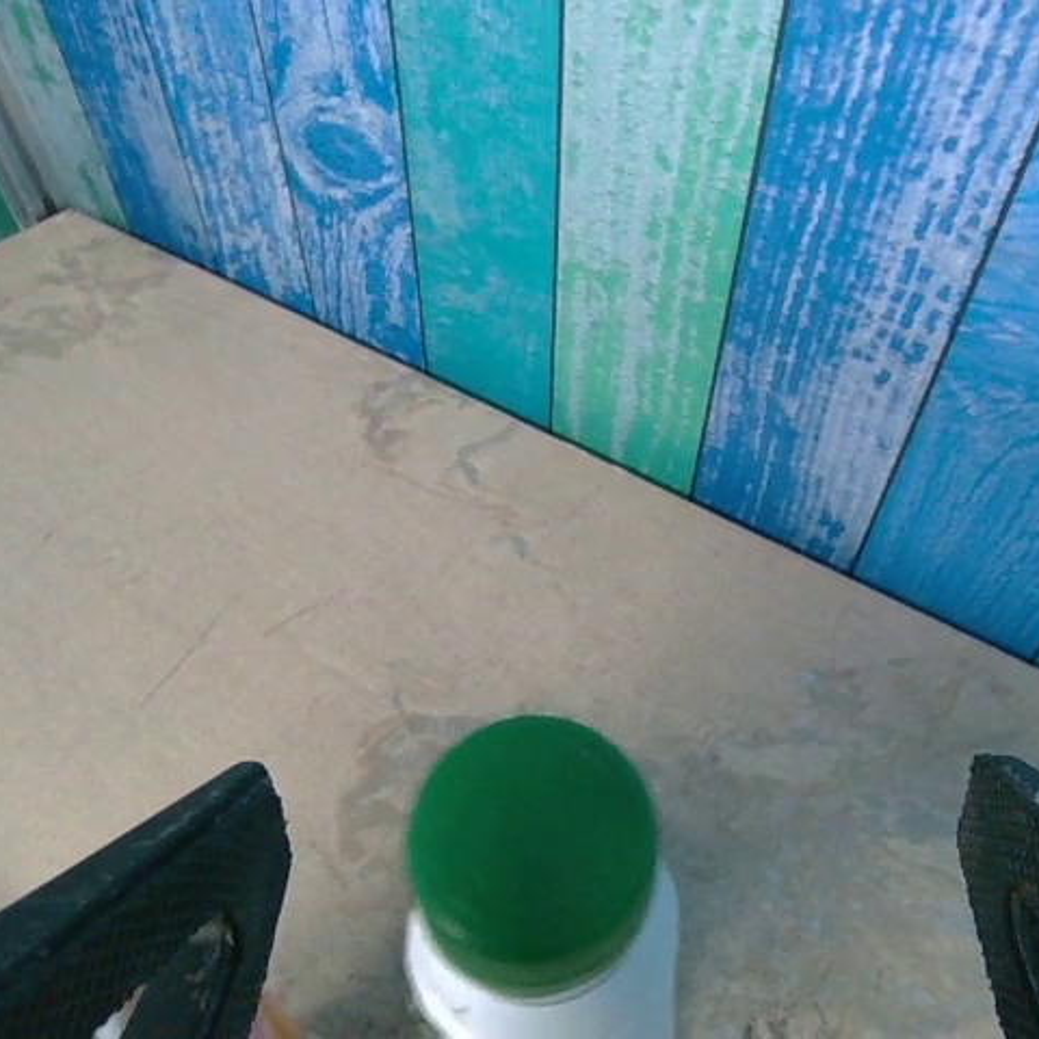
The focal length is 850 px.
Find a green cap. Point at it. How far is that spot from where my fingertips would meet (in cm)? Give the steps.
Where the fingertips would meet: at (623, 803), depth ≈ 9.6 cm
Green cap: at (531, 832), depth ≈ 12.9 cm
Ahead = object depth - fingertip depth = 12.9 - 9.6 = 3.3 cm
Right of the fingertips ≈ -1.4 cm
Down from the fingertips ≈ 1.6 cm
Distance = √(ahead² + right² + down²) = √(3.3² + (-1.4)² + 1.6²) = 3.9 cm
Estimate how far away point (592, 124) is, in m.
0.36
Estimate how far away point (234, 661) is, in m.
0.38
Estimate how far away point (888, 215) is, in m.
0.32
